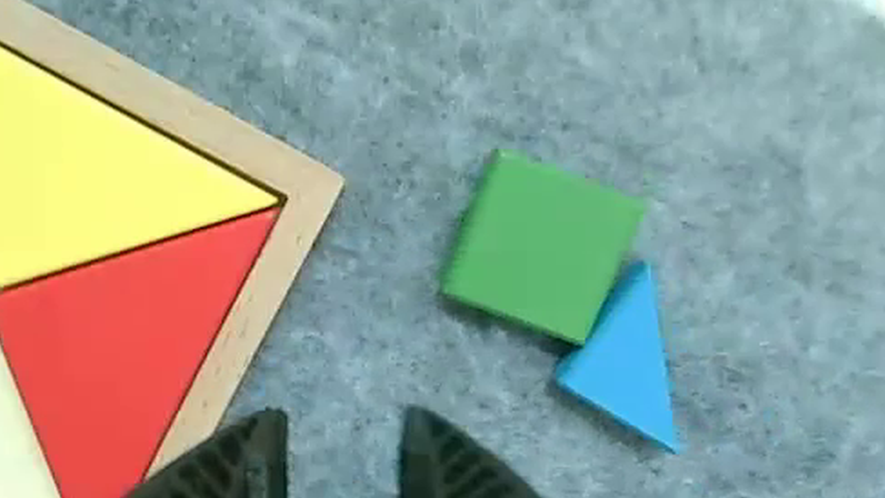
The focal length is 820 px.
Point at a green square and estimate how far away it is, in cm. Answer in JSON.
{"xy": [540, 246], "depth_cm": 17.9}
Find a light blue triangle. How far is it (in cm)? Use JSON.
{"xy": [624, 364], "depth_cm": 18.6}
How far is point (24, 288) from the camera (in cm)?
17.9
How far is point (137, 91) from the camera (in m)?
0.174
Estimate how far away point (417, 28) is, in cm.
18.2
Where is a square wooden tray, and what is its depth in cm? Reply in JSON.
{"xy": [106, 77], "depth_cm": 17.4}
